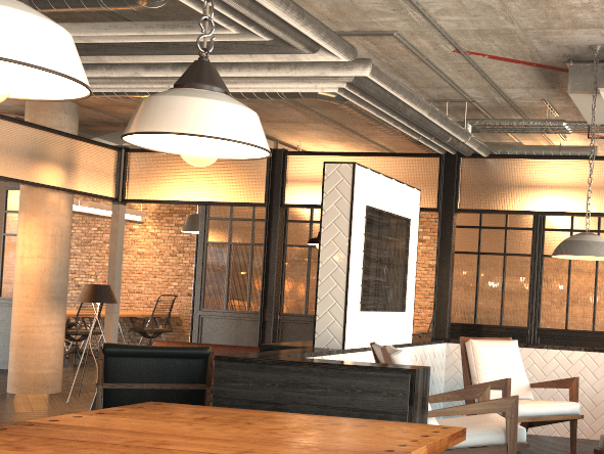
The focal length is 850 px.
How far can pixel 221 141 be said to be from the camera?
2536 millimetres

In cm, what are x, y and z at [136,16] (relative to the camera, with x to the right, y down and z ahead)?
(-111, -148, 675)

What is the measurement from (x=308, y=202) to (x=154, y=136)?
711 cm

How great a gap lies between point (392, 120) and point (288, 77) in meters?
1.47

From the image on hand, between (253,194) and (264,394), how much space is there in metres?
5.21

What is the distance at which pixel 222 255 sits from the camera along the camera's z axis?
1124cm

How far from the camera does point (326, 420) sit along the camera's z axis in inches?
110

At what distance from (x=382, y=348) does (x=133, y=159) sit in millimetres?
6199

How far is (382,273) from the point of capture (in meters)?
6.52

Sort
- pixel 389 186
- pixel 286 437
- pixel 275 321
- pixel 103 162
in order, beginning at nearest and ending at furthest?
pixel 286 437 < pixel 389 186 < pixel 275 321 < pixel 103 162

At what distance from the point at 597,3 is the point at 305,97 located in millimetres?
2686

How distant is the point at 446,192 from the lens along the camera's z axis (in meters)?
8.87

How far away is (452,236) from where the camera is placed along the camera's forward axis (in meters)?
8.75

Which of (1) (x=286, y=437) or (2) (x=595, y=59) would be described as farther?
(2) (x=595, y=59)

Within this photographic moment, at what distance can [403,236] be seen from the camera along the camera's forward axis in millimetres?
6884

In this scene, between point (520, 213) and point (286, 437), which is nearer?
point (286, 437)

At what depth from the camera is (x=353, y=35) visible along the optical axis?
646 centimetres

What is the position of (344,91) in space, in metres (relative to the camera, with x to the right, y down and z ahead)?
(0.34, -1.03, 6.72)

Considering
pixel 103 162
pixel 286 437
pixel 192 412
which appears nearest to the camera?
pixel 286 437

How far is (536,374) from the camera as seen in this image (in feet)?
24.6

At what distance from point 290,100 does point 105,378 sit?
362cm

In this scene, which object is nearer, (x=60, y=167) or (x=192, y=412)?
(x=192, y=412)

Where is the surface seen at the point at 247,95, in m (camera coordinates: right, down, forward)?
(-0.39, -1.05, 7.34)
